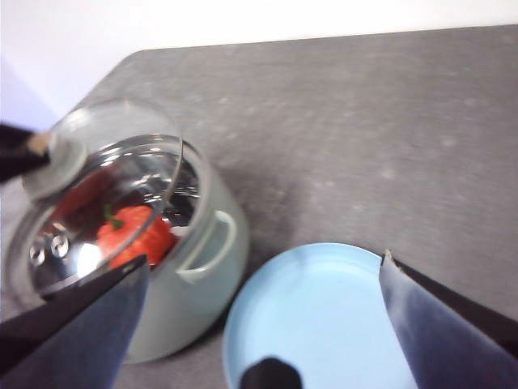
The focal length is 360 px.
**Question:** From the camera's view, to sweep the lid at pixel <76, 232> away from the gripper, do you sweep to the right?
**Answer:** no

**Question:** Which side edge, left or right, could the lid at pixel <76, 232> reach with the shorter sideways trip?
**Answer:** left

